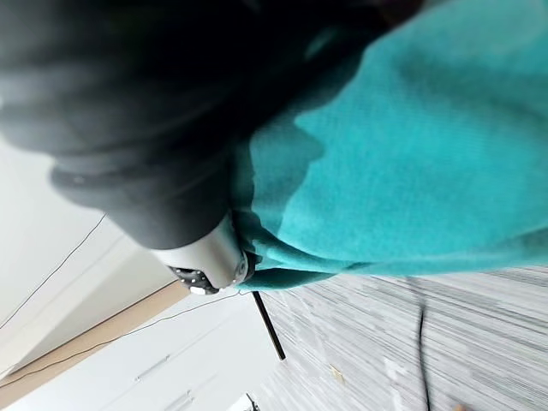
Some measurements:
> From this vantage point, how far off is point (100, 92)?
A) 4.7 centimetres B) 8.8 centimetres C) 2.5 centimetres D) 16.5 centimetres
B) 8.8 centimetres
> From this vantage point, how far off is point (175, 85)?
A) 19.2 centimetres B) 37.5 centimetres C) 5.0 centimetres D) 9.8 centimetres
D) 9.8 centimetres
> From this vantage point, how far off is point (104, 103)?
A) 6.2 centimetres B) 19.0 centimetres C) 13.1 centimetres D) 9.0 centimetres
D) 9.0 centimetres
